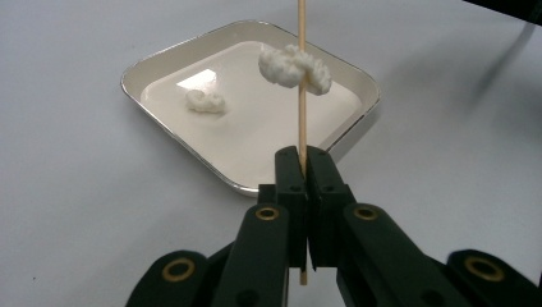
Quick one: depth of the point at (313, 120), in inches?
It's roughly 8.1 inches from the lens.
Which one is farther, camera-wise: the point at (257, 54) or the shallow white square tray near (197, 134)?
The point at (257, 54), it's more distant.
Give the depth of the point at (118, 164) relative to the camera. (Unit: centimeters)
Depth: 16.8 centimeters.
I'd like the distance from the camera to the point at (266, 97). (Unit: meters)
It's 0.218 meters away.
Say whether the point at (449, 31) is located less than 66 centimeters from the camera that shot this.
yes
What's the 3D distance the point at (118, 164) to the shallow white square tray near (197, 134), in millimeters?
51 millimeters
